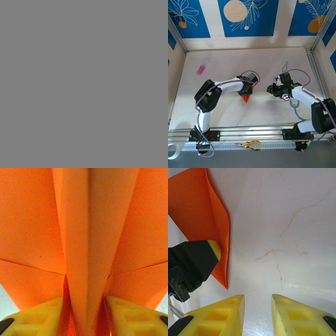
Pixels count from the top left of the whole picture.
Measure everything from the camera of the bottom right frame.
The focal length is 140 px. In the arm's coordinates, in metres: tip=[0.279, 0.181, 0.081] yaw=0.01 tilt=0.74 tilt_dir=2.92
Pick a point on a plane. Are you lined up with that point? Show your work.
Plane: at (197, 210)
Where the gripper would land if it went straight down: (302, 268)
Error right in the image ≈ -0.167 m
Error up in the image ≈ 0.057 m
Image right, in the arm's axes = (cos(yaw), sin(yaw)) = (cos(0.01), sin(0.01)) = (1.000, 0.010)
Image up, in the arm's axes = (-sin(yaw), cos(yaw)) = (-0.010, 1.000)
Move = error right × image right + error up × image up = -0.167 × (1.000, 0.010) + 0.057 × (-0.010, 1.000) = (-0.168, 0.055) m
New position = tip + move = (0.279, 0.181) + (-0.168, 0.055) = (0.111, 0.236) m
Distance to move = √((-0.168)² + 0.055²) = 0.177 m
Lined up (within 0.02 m)? 0.177 ≥ 0.02, so no
